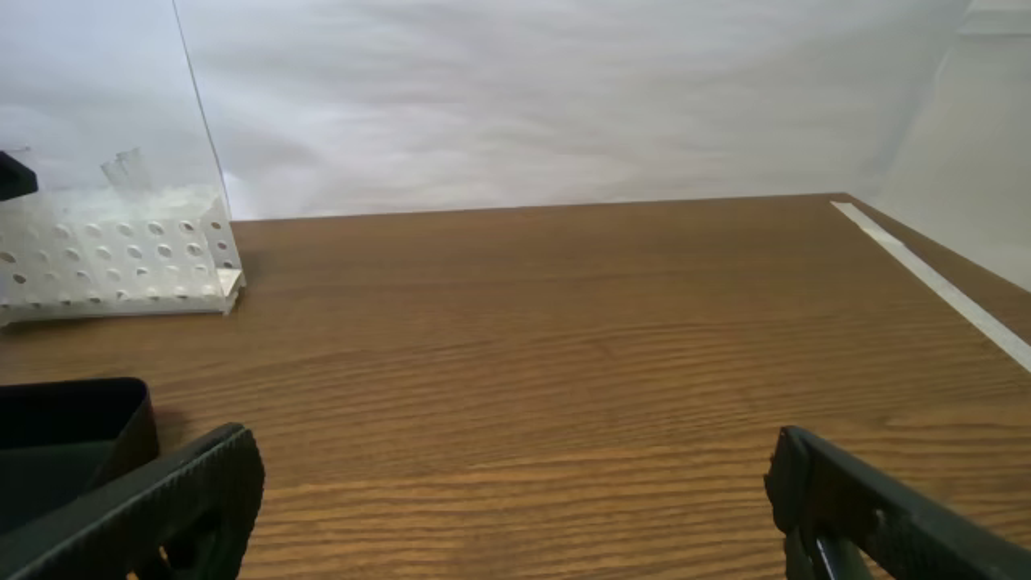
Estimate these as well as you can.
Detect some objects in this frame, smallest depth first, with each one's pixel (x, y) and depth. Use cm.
1. black plastic bin: [60, 442]; 31.7 cm
2. white perforated basket: [94, 252]; 40.6 cm

